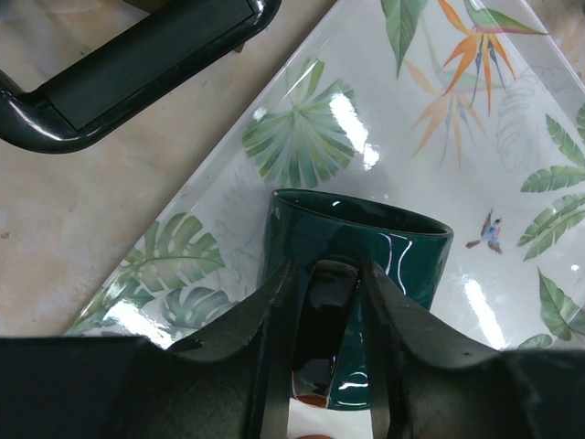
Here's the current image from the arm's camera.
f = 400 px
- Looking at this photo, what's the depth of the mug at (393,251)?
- Roughly 15.4 centimeters.
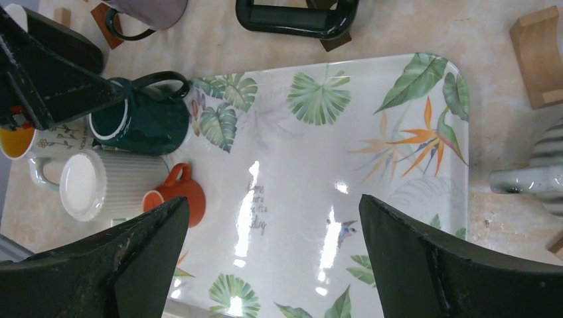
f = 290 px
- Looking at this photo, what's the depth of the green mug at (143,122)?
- Roughly 33.0 centimeters.
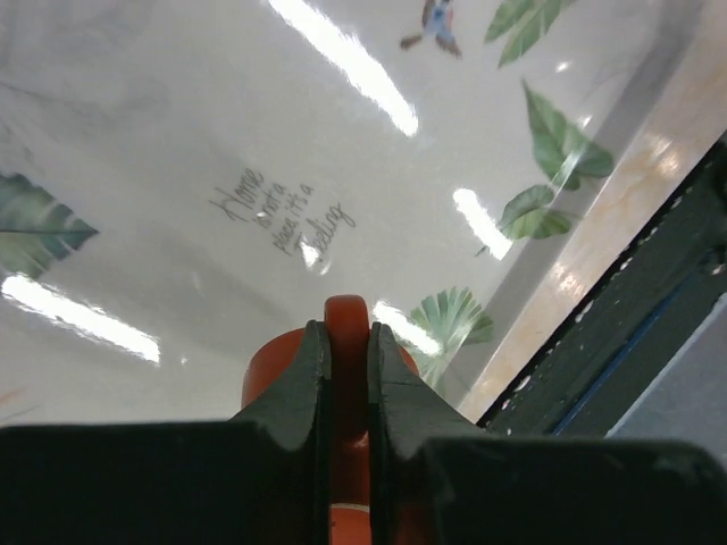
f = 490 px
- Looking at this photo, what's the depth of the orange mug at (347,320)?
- Roughly 14.2 centimeters.
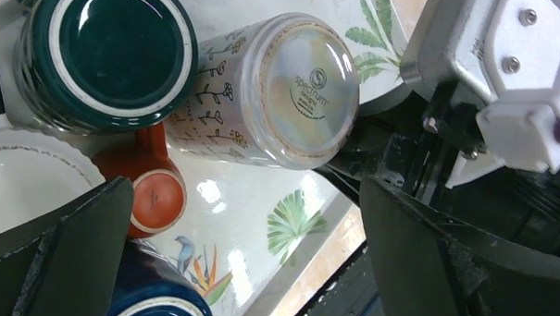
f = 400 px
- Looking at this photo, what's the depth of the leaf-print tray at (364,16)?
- Roughly 42.6 centimeters.
